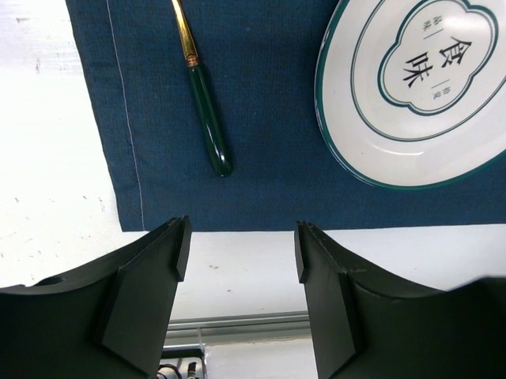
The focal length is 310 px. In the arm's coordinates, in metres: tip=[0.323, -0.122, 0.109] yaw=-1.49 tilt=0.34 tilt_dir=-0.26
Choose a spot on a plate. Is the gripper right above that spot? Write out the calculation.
Plate: at (409, 94)
Going straight down, the gripper lands at: (230, 146)
Offset right in the image ~ 0.127 m
Offset up in the image ~ 0.037 m
Image right, in the arm's axes = (cos(yaw), sin(yaw)) = (cos(-1.49), sin(-1.49)) = (0.081, -0.997)
Image up, in the arm's axes = (-sin(yaw), cos(yaw)) = (0.997, 0.081)
Move = offset right * image right + offset up * image up = 0.127 * (0.081, -0.997) + 0.037 * (0.997, 0.081) = (0.047, -0.124) m
New position = tip + move = (0.323, -0.122) + (0.047, -0.124) = (0.370, -0.246) m
Distance to move = sqrt(0.047**2 + (-0.124)**2) = 0.133 m
Lined up (within 0.02 m)? 0.133 >= 0.02, so no
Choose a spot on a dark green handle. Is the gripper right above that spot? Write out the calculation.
Dark green handle: at (213, 136)
Going straight down, the gripper lands at: (230, 146)
Offset right in the image ~ -0.011 m
Offset up in the image ~ 0.011 m
Image right, in the arm's axes = (cos(yaw), sin(yaw)) = (cos(-1.49), sin(-1.49)) = (0.081, -0.997)
Image up, in the arm's axes = (-sin(yaw), cos(yaw)) = (0.997, 0.081)
Move = offset right * image right + offset up * image up = -0.011 * (0.081, -0.997) + 0.011 * (0.997, 0.081) = (0.010, 0.012) m
New position = tip + move = (0.323, -0.122) + (0.010, 0.012) = (0.333, -0.110) m
Distance to move = sqrt(0.010**2 + 0.012**2) = 0.016 m
Lined up (within 0.02 m)? 0.016 < 0.02, so yes
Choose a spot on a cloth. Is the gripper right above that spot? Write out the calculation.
Cloth: at (258, 46)
Going straight down, the gripper lands at: (230, 146)
Offset right in the image ~ 0.021 m
Offset up in the image ~ 0.068 m
Image right, in the arm's axes = (cos(yaw), sin(yaw)) = (cos(-1.49), sin(-1.49)) = (0.081, -0.997)
Image up, in the arm's axes = (-sin(yaw), cos(yaw)) = (0.997, 0.081)
Move = offset right * image right + offset up * image up = 0.021 * (0.081, -0.997) + 0.068 * (0.997, 0.081) = (0.069, -0.015) m
New position = tip + move = (0.323, -0.122) + (0.069, -0.015) = (0.392, -0.137) m
Distance to move = sqrt(0.069**2 + (-0.015)**2) = 0.071 m
Lined up (within 0.02 m)? 0.071 >= 0.02, so no
